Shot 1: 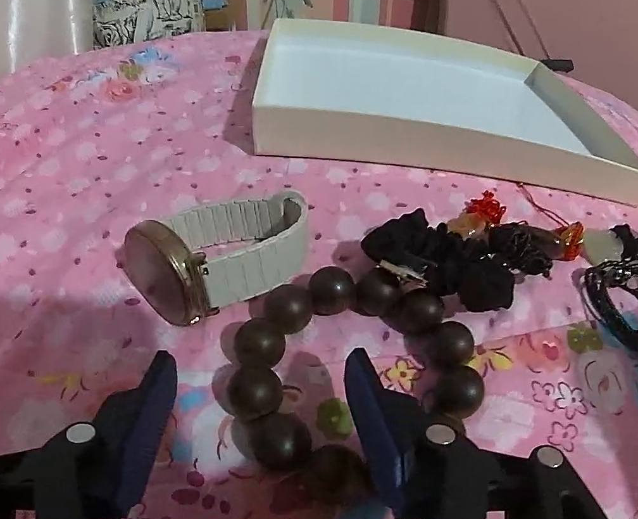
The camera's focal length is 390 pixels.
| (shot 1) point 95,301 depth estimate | 146 mm. |
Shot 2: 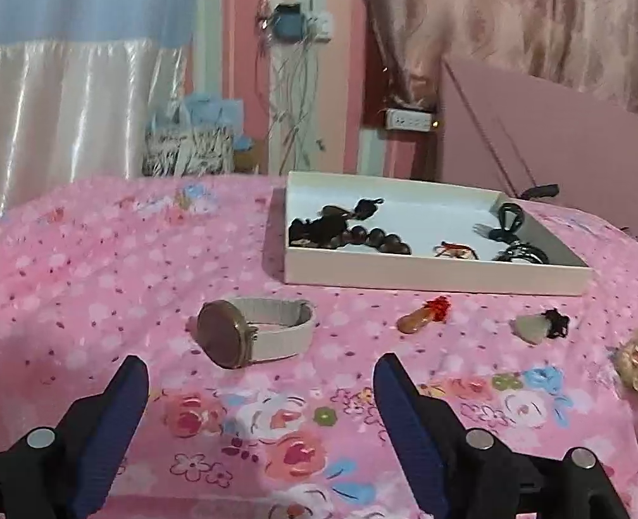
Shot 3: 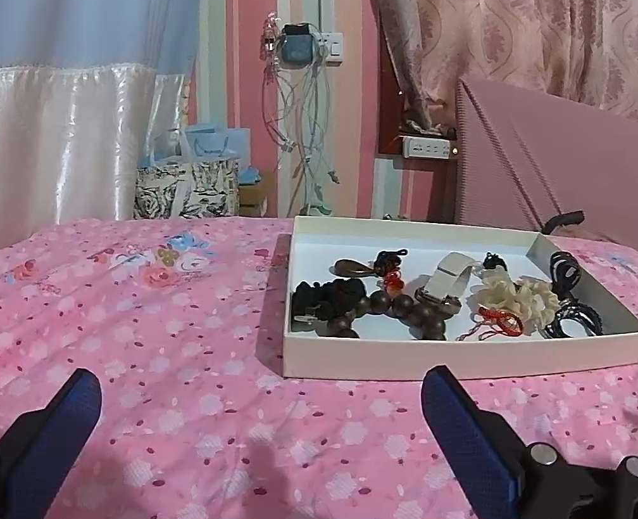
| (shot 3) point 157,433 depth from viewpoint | 185 mm. |
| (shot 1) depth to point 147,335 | 140 mm. |
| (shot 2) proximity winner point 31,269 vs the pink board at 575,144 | Point 31,269. |
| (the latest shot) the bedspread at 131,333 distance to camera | 262 mm. |
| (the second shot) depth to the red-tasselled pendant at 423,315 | 295 mm. |
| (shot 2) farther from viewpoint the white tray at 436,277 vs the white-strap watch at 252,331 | The white tray. |
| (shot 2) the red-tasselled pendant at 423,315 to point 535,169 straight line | 1132 mm. |
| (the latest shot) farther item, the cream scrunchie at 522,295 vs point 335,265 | Point 335,265. |
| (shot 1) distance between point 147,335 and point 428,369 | 110 mm. |
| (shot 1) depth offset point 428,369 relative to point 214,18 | -559 mm. |
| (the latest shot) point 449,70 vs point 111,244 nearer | Point 111,244. |
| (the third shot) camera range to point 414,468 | 182 mm. |
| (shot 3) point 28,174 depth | 422 mm. |
